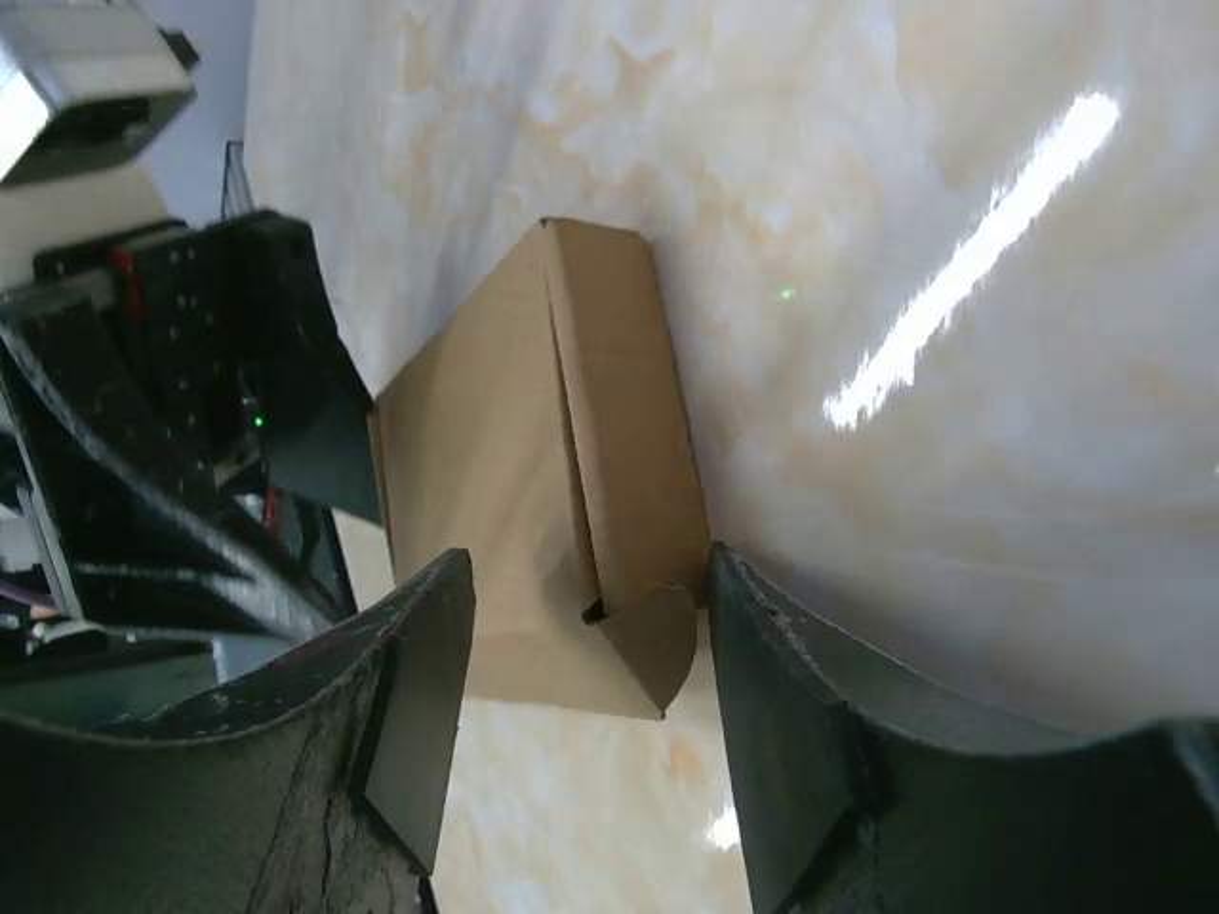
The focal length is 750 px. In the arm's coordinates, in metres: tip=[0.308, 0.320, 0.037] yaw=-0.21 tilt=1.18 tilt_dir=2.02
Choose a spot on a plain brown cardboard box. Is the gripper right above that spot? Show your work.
Plain brown cardboard box: at (530, 438)
Spot straight below the gripper: (590, 564)
Offset right in the picture ≈ -0.014 m
Offset up in the picture ≈ 0.025 m
Picture right, in the arm's axes = (cos(yaw), sin(yaw)) = (cos(-0.21), sin(-0.21)) = (0.978, -0.208)
Picture up, in the arm's axes = (-sin(yaw), cos(yaw)) = (0.208, 0.978)
Move = offset right × picture right + offset up × picture up = -0.014 × (0.978, -0.208) + 0.025 × (0.208, 0.978) = (-0.008, 0.027) m
New position = tip + move = (0.308, 0.320) + (-0.008, 0.027) = (0.300, 0.347) m
Distance to move = √((-0.008)² + 0.027²) = 0.028 m
Lined up (within 0.02 m)? 0.028 ≥ 0.02, so no
